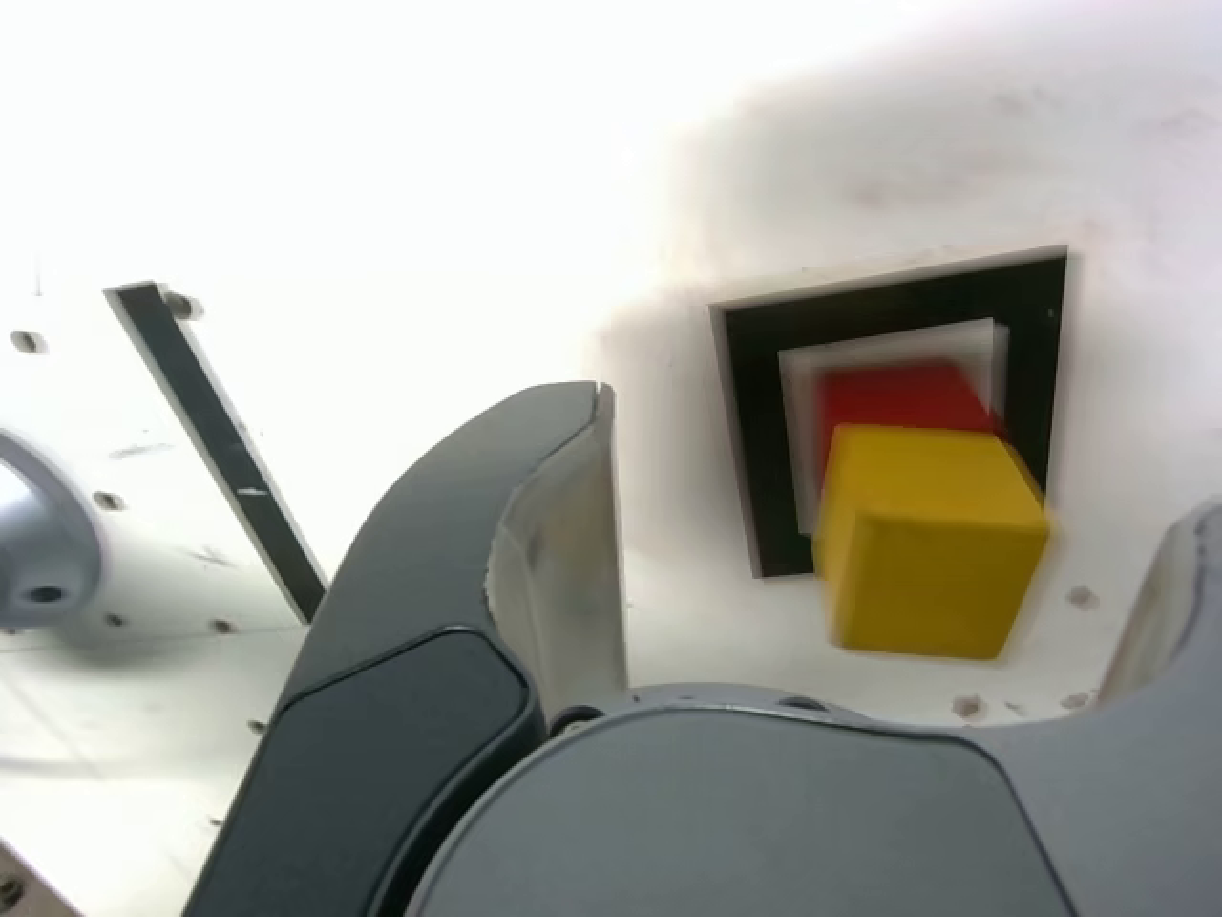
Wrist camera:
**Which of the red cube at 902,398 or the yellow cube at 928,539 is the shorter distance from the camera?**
yellow cube

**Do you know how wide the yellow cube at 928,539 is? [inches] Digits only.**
2.1

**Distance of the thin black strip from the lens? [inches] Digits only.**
10.5

